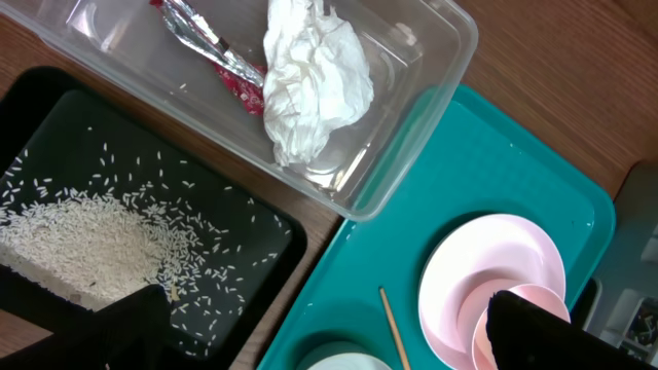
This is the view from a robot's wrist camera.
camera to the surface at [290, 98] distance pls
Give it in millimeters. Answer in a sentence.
From the viewpoint of this photo, the surface at [290, 98] is 289 mm away.

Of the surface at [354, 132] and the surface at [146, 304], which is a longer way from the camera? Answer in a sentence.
Of the surface at [354, 132] and the surface at [146, 304], the one with the larger depth is the surface at [354, 132].

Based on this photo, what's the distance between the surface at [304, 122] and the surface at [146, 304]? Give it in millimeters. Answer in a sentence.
The segment joining the surface at [304, 122] and the surface at [146, 304] has a length of 231 mm.

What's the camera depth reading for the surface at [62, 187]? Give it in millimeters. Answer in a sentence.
The distance between the lens and the surface at [62, 187] is 301 mm.

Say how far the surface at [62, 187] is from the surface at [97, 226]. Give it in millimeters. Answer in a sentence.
The surface at [62, 187] and the surface at [97, 226] are 46 mm apart.

